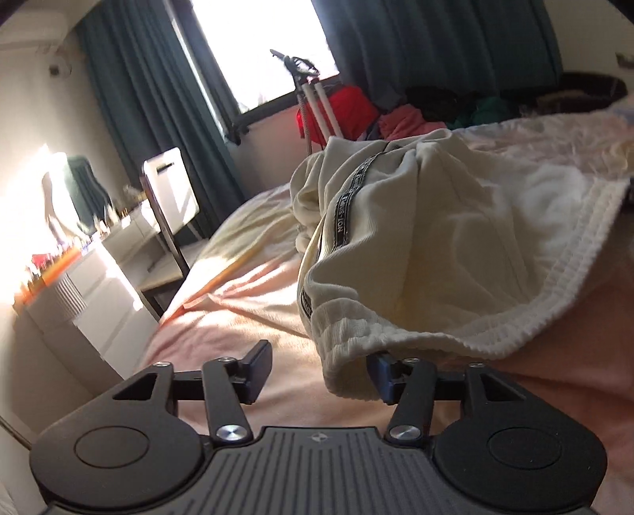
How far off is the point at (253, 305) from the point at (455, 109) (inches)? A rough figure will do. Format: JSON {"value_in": 54}
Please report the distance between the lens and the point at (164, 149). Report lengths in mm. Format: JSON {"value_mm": 1628}
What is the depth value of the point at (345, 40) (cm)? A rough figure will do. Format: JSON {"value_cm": 125}
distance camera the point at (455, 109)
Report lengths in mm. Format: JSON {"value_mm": 1156}
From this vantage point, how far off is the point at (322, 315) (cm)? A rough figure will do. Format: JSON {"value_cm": 16}
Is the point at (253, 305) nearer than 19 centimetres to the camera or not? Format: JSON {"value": false}
